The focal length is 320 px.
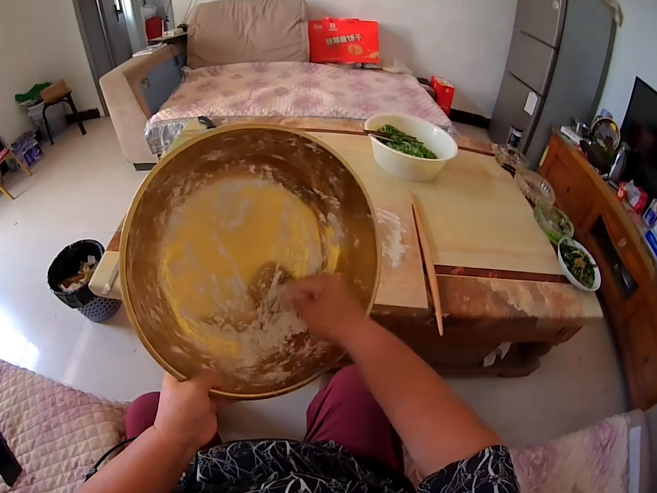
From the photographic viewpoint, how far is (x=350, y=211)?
1.417 ft

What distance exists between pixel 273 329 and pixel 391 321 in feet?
1.132

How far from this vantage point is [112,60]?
2.217 m

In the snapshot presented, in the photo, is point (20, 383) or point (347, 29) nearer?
point (20, 383)

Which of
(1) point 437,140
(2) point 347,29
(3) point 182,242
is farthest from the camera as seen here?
(2) point 347,29

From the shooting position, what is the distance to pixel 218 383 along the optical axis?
0.312 m

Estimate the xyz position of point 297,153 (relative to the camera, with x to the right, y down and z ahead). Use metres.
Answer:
(-0.036, -0.118, 0.394)

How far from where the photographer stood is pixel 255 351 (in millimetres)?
407

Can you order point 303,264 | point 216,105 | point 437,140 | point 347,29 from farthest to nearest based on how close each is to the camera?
point 347,29 → point 216,105 → point 437,140 → point 303,264

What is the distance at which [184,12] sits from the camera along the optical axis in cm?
179.6

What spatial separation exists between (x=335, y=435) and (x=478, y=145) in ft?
4.074

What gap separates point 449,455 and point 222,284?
34.2 cm

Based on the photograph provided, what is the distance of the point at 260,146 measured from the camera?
1.208 ft

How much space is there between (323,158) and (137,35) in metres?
4.504

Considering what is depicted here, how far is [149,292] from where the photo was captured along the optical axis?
32.1 cm

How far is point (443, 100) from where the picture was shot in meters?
2.160

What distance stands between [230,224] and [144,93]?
1533mm

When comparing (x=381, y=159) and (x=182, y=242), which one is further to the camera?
(x=381, y=159)

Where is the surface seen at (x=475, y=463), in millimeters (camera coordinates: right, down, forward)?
(161, 206, 242)

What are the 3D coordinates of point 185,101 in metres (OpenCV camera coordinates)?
(-0.739, -0.808, 1.496)

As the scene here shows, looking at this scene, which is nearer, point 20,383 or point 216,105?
point 20,383

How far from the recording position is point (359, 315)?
339mm

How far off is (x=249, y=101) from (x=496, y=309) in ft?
4.749
